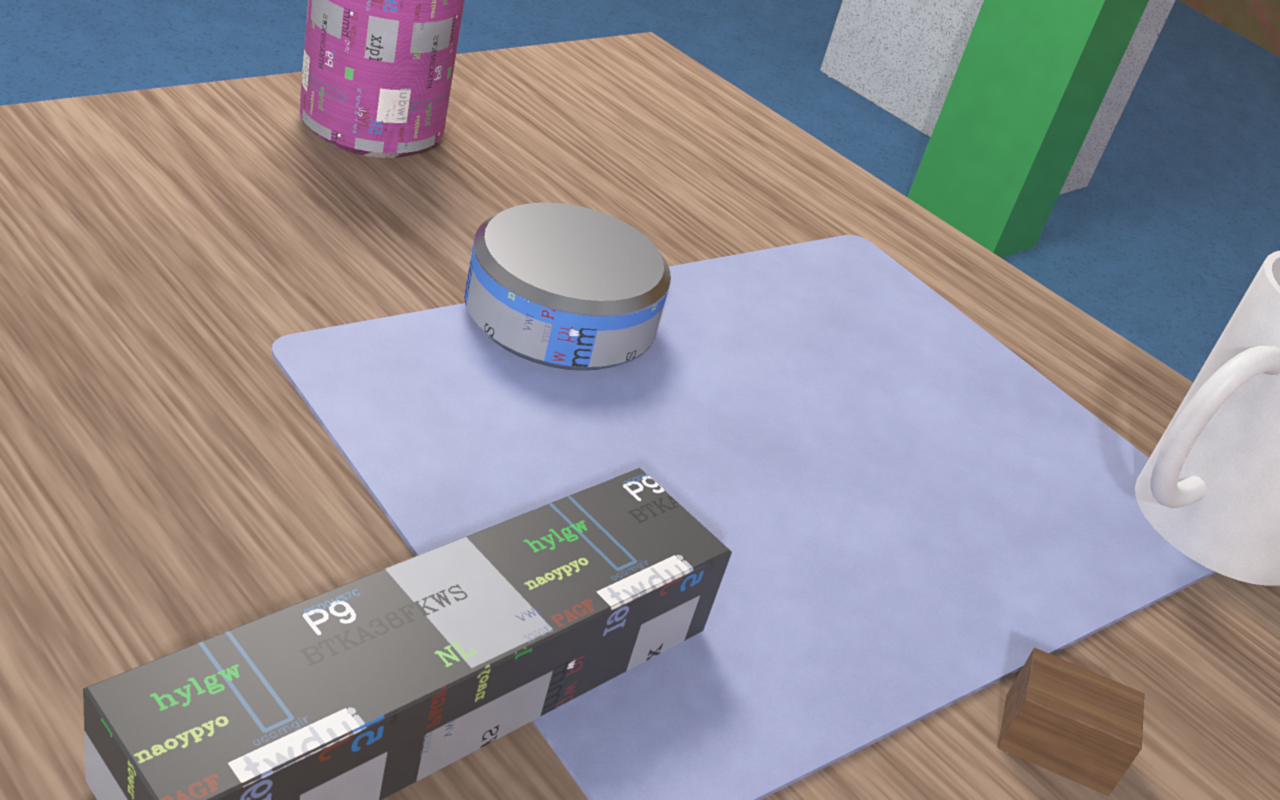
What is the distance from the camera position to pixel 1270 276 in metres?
0.506

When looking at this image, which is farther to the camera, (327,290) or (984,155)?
(984,155)

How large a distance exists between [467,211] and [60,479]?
25.7cm

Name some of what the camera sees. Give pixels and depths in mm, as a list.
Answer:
- block (1072,721): 422 mm
- box (411,658): 360 mm

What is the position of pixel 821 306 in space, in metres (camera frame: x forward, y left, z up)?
(0.641, -0.087, 0.045)

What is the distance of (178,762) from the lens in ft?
1.044

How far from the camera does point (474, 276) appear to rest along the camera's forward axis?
55.0 centimetres

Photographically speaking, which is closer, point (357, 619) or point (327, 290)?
point (357, 619)

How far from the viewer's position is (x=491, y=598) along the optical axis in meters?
0.384

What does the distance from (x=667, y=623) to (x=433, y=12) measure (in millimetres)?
338

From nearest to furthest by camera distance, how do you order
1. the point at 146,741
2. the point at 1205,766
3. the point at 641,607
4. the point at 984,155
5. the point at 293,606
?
the point at 146,741 → the point at 293,606 → the point at 641,607 → the point at 1205,766 → the point at 984,155

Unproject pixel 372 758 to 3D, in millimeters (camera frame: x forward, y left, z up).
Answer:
(350, 70, -94)

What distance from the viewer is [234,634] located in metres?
0.353

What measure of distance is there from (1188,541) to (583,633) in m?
0.285

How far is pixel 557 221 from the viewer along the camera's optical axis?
57.6 cm

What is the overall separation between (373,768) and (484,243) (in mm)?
254

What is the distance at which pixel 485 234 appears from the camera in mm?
554

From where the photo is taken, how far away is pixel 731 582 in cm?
47.0
